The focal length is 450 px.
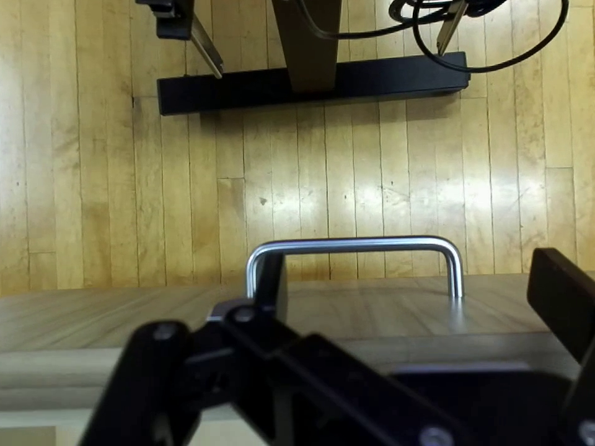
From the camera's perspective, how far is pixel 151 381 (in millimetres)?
94

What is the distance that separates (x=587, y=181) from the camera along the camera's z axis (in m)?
0.898

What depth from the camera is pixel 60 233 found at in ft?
3.119

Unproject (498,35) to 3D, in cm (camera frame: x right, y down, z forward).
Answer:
(40.8, -38.1, 90.3)

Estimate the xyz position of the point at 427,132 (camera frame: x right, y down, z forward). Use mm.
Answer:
(265, -184, 908)

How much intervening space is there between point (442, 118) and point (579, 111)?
0.282m

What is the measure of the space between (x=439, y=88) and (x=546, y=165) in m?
0.277

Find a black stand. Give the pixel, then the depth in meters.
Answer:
(406,77), 0.866 meters

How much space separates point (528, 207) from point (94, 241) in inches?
34.86

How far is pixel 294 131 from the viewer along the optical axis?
920 millimetres

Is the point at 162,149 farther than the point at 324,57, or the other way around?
the point at 162,149

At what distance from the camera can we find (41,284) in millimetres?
959

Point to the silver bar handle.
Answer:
[356,244]

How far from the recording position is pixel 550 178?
0.900 metres

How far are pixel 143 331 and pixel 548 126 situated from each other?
3.232ft

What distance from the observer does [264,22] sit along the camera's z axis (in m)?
0.918

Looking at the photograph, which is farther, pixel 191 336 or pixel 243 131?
pixel 243 131

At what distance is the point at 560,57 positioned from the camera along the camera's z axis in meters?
0.898

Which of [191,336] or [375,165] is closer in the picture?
[191,336]
